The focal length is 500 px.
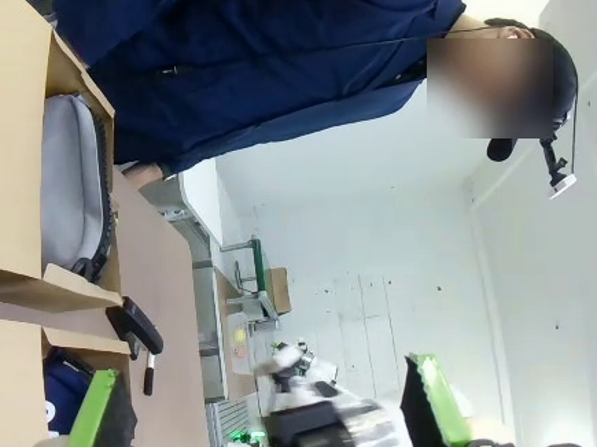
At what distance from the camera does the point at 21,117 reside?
0.341 m

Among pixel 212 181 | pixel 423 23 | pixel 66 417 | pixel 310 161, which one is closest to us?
pixel 66 417

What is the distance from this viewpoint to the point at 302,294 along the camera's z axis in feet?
12.411

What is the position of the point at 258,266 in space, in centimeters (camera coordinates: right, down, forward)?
(-17.3, 18.9, 217.0)

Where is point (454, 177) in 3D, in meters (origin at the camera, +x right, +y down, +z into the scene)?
(1.255, -0.370, 3.853)

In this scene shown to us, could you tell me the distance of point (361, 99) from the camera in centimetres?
83.4

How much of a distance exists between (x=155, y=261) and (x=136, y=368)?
0.251 m

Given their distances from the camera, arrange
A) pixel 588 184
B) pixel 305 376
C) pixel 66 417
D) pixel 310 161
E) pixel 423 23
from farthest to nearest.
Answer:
pixel 310 161 → pixel 588 184 → pixel 423 23 → pixel 305 376 → pixel 66 417

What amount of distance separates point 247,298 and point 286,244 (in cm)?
160.4

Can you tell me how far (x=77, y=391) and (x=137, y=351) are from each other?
0.387 m

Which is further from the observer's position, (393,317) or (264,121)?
(393,317)

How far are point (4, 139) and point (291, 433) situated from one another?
14.26 inches

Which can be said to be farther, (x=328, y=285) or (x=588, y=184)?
(x=328, y=285)

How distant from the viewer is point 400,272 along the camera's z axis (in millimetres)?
3835

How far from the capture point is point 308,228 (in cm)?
390.2

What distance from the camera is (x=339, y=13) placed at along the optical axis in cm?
70.5

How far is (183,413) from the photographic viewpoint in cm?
94.2

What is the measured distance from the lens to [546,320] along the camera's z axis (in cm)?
290.8

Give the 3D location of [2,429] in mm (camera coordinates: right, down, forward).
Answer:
(-192, 135, 266)

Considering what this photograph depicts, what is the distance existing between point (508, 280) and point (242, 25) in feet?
10.595

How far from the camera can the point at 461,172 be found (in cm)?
381.0

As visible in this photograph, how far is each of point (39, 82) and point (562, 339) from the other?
10.179 feet

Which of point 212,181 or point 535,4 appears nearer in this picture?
point 212,181
